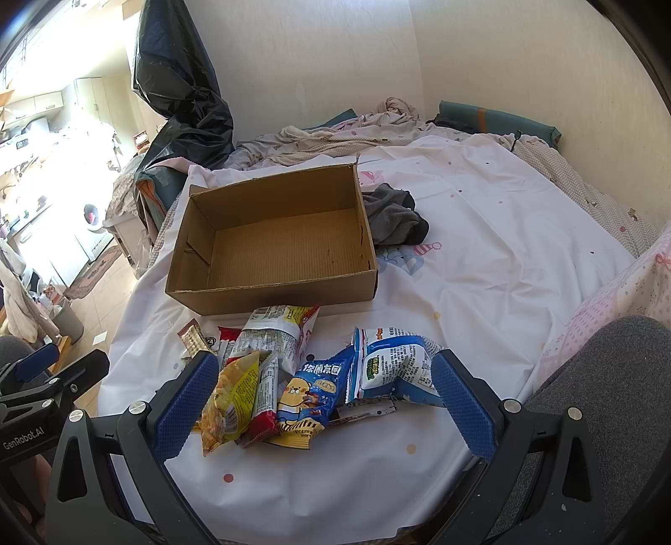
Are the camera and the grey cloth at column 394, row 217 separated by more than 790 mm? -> no
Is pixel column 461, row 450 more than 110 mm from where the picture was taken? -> yes
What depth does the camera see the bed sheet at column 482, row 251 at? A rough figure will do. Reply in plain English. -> The distance between the lens and the bed sheet at column 482, row 251 is 376 mm.
